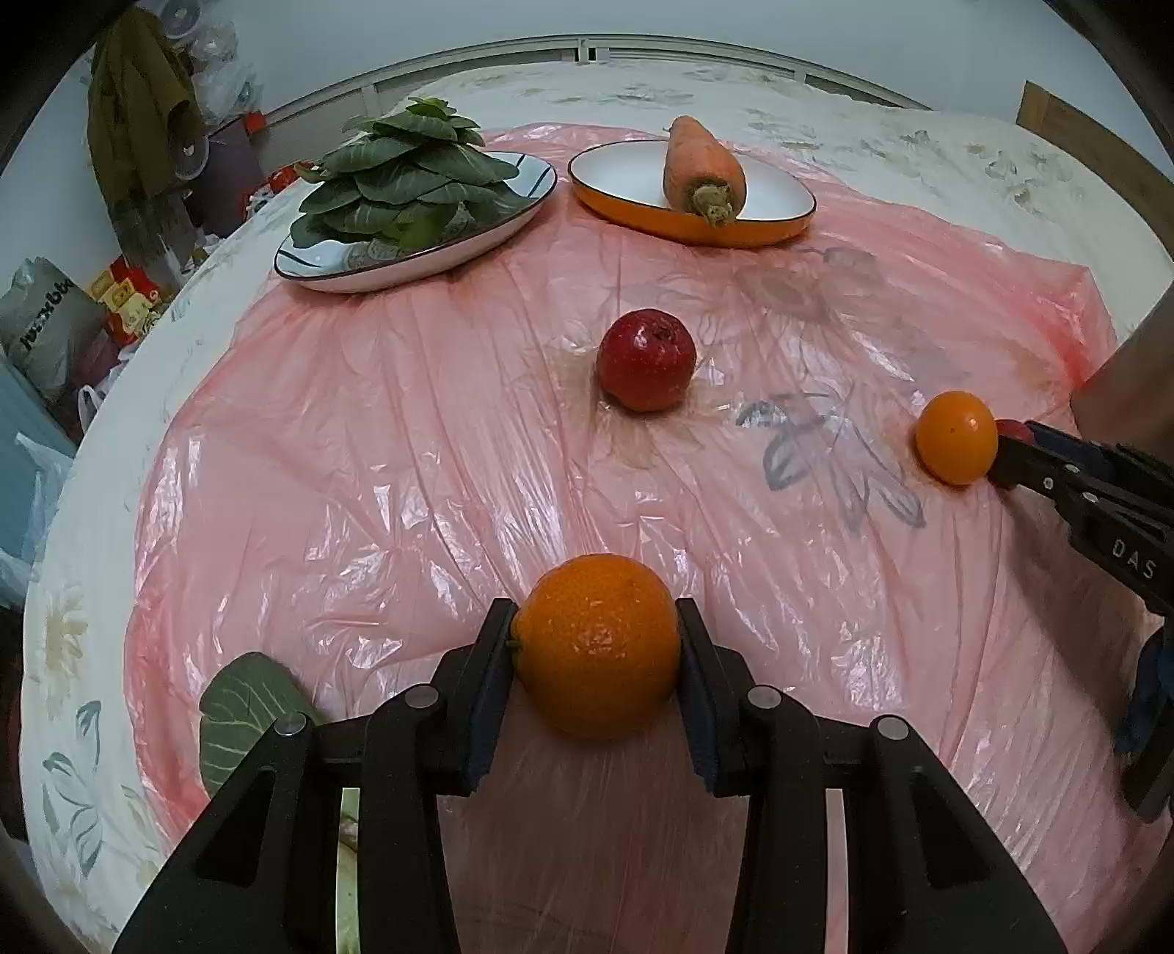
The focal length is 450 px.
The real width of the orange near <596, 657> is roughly 3.7cm.
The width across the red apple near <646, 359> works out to 3.2cm.
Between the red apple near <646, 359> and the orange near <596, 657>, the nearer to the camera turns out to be the orange.
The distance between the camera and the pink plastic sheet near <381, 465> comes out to 13.6cm.
